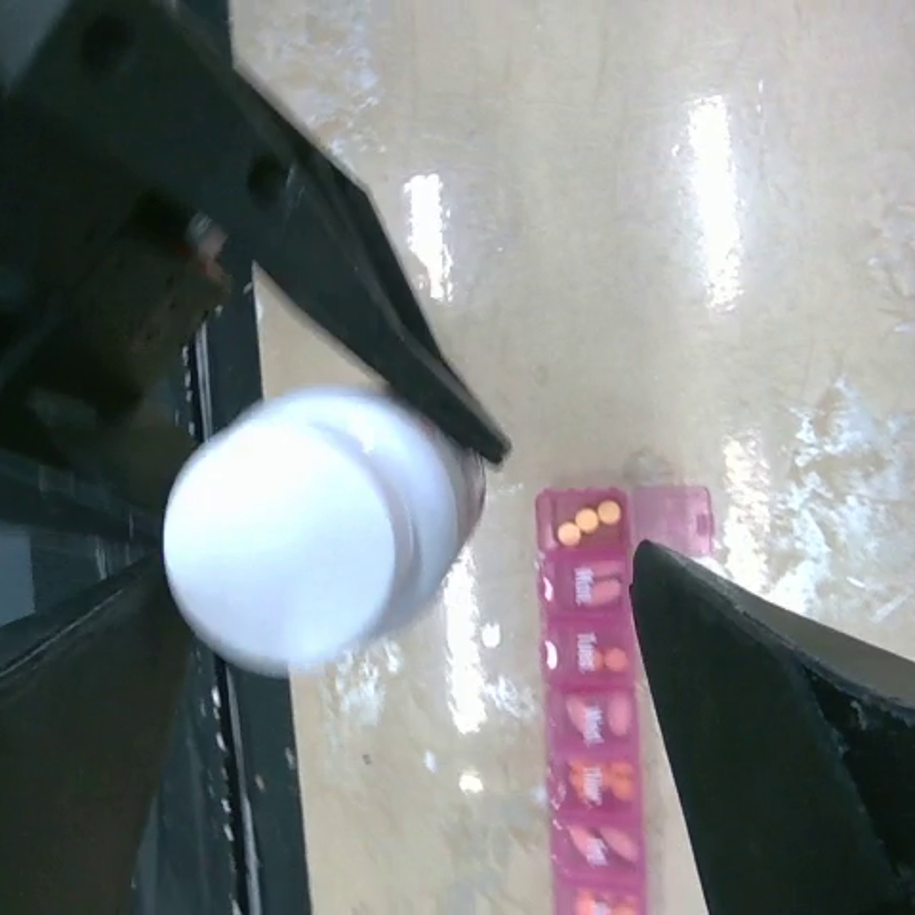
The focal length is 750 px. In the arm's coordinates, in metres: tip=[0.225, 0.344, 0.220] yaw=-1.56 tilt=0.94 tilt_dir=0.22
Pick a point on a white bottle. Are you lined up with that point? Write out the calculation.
White bottle: at (321, 519)
Going straight down, the gripper lands at: (412, 559)
Gap right in the picture ≈ -0.004 m
Gap up in the picture ≈ 0.009 m
Picture right, in the arm's axes = (cos(yaw), sin(yaw)) = (cos(-1.56), sin(-1.56)) = (0.011, -1.000)
Picture up, in the arm's axes = (-sin(yaw), cos(yaw)) = (1.000, 0.011)
Move = gap right × picture right + gap up × picture up = -0.004 × (0.011, -1.000) + 0.009 × (1.000, 0.011) = (0.009, 0.004) m
Target = tip + move = (0.225, 0.344) + (0.009, 0.004) = (0.234, 0.348) m
Distance to move = √(0.009² + 0.004²) = 0.010 m
Lined up (within 0.02 m)? 0.010 < 0.02, so yes
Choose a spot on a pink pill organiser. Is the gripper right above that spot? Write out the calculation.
Pink pill organiser: at (588, 528)
Going straight down, the gripper lands at: (412, 559)
Gap right in the picture ≈ 0.024 m
Gap up in the picture ≈ -0.002 m
Picture right, in the arm's axes = (cos(yaw), sin(yaw)) = (cos(-1.56), sin(-1.56)) = (0.011, -1.000)
Picture up, in the arm's axes = (-sin(yaw), cos(yaw)) = (1.000, 0.011)
Move = gap right × picture right + gap up × picture up = 0.024 × (0.011, -1.000) + (-0.002) × (1.000, 0.011) = (-0.002, -0.024) m
Target = tip + move = (0.225, 0.344) + (-0.002, -0.024) = (0.223, 0.320) m
Distance to move = √((-0.002)² + (-0.024)²) = 0.024 m
Lined up (within 0.02 m)? 0.024 ≥ 0.02, so no
